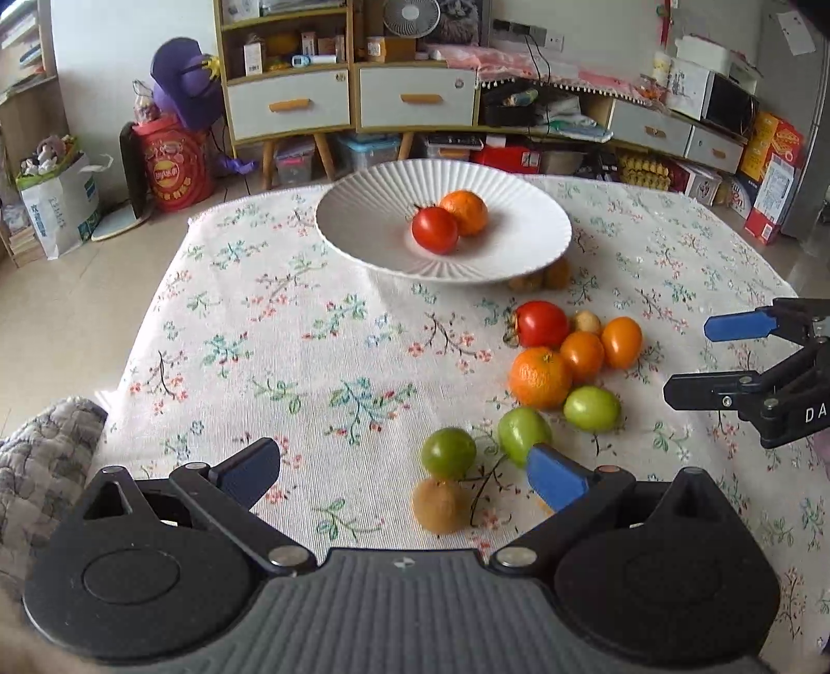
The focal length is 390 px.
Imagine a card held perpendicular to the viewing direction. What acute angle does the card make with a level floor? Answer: 44°
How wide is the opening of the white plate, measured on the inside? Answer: 19.2 centimeters
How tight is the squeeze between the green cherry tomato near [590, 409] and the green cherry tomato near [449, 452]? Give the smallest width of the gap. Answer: 6.0 centimeters
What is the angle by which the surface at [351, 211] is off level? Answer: 28°
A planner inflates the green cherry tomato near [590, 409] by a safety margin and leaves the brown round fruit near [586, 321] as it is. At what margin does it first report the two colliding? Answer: 5.2 centimeters
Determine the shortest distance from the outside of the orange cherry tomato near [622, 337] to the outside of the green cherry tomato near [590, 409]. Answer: 3.8 centimeters
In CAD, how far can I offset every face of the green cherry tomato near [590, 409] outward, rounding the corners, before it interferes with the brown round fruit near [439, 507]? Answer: 7.7 centimeters
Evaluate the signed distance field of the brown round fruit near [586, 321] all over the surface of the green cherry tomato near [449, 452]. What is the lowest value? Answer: 11.4 centimeters
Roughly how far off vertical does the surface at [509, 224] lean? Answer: 64°
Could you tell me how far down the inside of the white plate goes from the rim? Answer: 3.3 centimeters
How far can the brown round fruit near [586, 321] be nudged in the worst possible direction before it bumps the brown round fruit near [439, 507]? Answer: 13.8 centimeters
